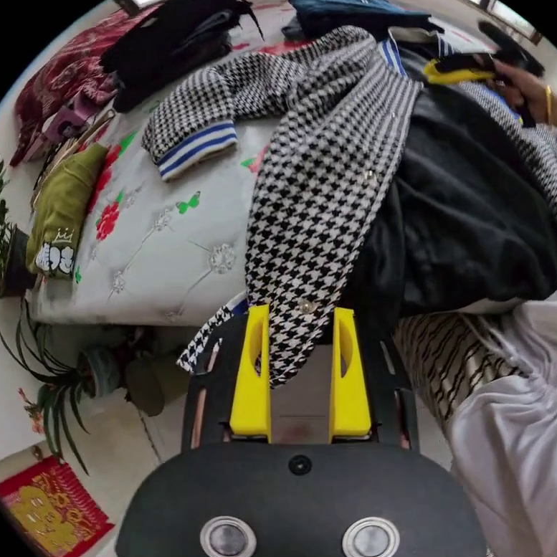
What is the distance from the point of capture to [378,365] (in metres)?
0.074

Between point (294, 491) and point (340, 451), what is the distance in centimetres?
1.7

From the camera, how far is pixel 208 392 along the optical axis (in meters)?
0.069

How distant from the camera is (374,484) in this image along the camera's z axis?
1.17 inches

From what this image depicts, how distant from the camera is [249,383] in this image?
0.072m

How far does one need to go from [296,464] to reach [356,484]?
0.059 ft

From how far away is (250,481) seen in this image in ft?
0.116

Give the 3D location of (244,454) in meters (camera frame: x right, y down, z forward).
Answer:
(-0.011, 0.048, 0.043)

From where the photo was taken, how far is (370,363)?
2.98 inches

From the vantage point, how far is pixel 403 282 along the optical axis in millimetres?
126

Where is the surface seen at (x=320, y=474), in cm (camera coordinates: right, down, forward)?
(0.9, 5.0, 3.6)

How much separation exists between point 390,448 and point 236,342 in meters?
0.077

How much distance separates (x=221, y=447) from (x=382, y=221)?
160 mm

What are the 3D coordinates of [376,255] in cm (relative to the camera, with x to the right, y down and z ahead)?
(6.8, -1.8, 13.1)

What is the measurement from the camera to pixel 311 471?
1.44 inches

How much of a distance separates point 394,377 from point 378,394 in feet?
0.040

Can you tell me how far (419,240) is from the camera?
12.5cm
